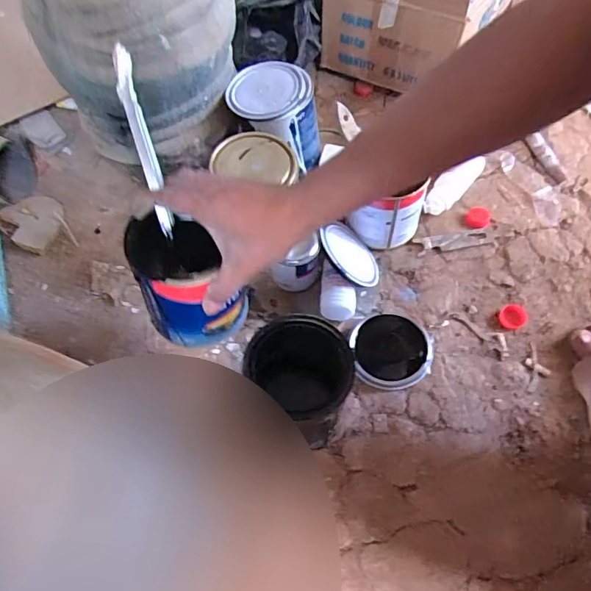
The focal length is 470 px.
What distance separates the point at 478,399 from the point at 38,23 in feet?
2.067

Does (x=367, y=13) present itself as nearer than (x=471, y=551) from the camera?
No

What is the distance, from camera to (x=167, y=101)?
0.559m

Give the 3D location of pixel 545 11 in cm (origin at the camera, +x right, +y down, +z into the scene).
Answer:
(15.4, -17.5, 29.1)

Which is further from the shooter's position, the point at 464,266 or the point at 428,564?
the point at 464,266

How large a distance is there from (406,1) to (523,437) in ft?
1.966

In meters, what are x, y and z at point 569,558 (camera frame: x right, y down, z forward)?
(0.282, 0.271, 0.486)

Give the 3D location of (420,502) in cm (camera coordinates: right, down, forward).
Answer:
(13.5, 22.4, 50.9)

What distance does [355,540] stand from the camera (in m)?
0.495

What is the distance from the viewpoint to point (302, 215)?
1.316 ft

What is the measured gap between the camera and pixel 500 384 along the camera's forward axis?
0.572 meters

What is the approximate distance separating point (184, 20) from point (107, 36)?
81 millimetres

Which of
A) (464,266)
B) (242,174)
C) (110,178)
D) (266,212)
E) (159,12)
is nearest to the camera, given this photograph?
(266,212)

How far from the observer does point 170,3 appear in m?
0.473

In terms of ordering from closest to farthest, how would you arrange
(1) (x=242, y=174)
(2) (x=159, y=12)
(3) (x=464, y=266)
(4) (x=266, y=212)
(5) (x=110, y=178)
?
(4) (x=266, y=212) < (2) (x=159, y=12) < (1) (x=242, y=174) < (3) (x=464, y=266) < (5) (x=110, y=178)

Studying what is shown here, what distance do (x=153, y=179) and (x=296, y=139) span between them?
0.870ft

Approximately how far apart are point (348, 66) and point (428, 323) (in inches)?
18.26

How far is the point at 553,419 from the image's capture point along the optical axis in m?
0.555

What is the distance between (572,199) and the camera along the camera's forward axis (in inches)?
27.47

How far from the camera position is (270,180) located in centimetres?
57.6

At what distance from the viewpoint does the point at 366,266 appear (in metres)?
0.640

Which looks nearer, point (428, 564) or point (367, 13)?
point (428, 564)

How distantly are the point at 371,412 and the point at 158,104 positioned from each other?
44.3cm
